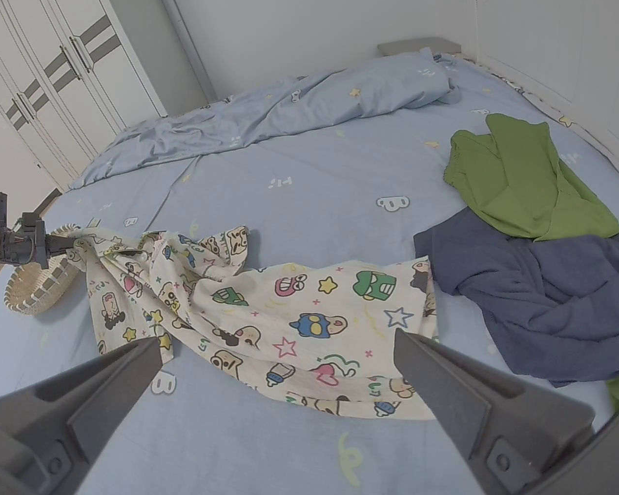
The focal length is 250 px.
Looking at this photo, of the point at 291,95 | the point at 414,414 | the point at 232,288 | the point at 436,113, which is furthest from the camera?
the point at 291,95

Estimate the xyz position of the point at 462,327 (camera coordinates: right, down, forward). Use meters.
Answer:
(0.173, 0.093, 0.265)

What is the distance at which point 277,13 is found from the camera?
1098 mm

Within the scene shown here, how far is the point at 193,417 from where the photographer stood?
250 mm

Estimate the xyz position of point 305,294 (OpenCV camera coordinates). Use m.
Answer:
(-0.004, 0.058, 0.317)

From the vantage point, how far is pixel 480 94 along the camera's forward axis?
586 millimetres

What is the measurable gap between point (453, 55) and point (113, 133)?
1917mm

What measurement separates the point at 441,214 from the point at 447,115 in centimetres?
35.2

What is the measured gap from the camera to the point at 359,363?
0.25 metres

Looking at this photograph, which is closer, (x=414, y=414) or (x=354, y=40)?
(x=414, y=414)

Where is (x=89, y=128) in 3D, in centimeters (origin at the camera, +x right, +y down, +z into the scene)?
(-142.0, -75.0, 114.8)

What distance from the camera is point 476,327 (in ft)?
0.86

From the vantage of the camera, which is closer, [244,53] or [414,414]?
[414,414]

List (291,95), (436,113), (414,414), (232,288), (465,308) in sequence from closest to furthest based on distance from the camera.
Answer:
(414,414) < (465,308) < (232,288) < (436,113) < (291,95)

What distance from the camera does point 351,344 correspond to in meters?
0.26

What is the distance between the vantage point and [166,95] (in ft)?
3.60

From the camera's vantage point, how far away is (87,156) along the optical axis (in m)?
1.32

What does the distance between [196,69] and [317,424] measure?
1897 millimetres

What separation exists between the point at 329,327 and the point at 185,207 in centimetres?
43.6

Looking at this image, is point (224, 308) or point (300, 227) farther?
point (300, 227)

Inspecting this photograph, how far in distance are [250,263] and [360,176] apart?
0.26 meters

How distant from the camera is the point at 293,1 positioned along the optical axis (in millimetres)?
1045

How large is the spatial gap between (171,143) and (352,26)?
4.167ft
